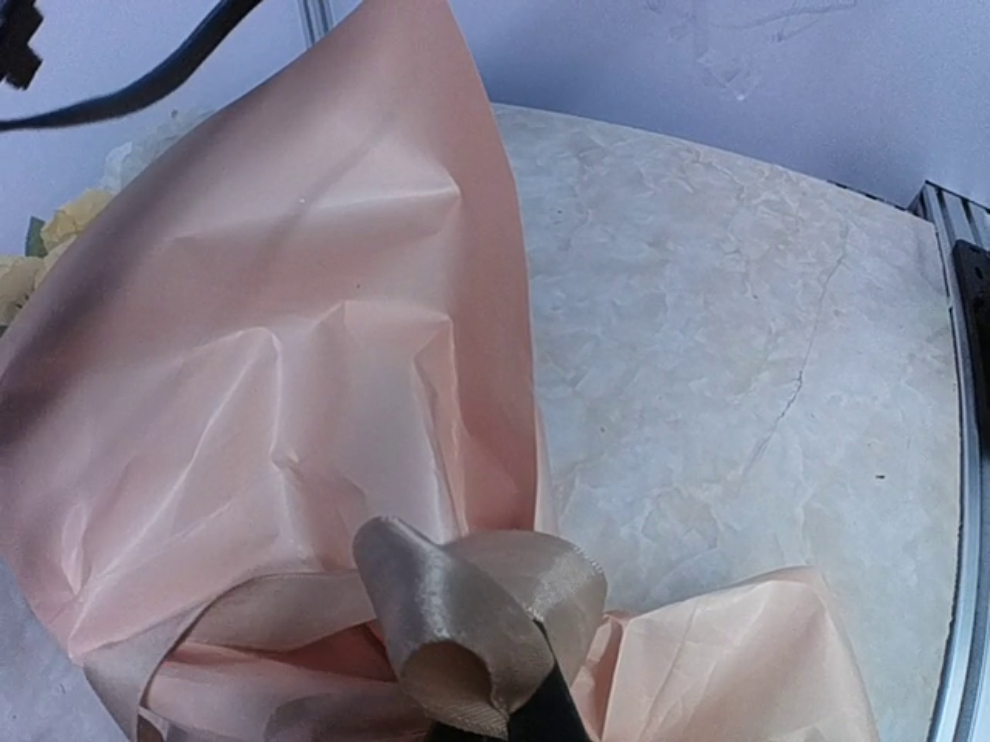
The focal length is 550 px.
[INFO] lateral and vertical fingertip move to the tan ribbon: 0.7 cm to the left, then 2.2 cm up
